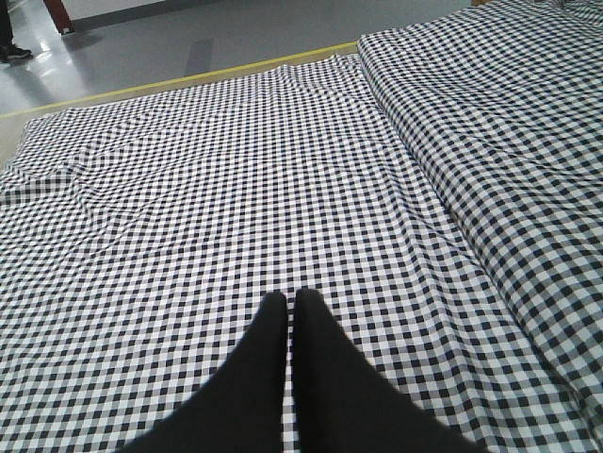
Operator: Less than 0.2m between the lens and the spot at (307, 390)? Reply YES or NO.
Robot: YES
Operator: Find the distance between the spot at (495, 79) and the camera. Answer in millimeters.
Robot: 949mm
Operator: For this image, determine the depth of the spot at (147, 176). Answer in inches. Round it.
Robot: 42in
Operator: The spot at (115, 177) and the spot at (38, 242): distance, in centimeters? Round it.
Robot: 22cm
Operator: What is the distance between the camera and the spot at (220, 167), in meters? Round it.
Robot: 1.03m
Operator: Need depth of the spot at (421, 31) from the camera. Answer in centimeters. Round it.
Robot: 123cm
